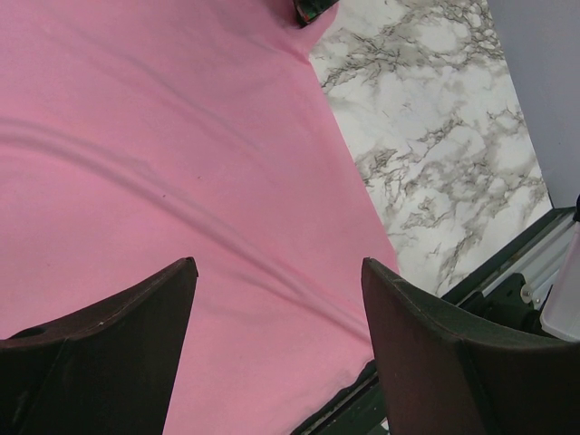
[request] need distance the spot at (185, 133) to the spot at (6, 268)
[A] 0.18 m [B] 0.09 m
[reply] A
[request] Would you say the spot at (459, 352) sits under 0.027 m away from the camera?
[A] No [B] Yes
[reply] A
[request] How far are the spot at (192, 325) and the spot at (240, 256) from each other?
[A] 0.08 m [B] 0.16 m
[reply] A
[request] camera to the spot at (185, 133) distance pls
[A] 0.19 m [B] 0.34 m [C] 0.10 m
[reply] B
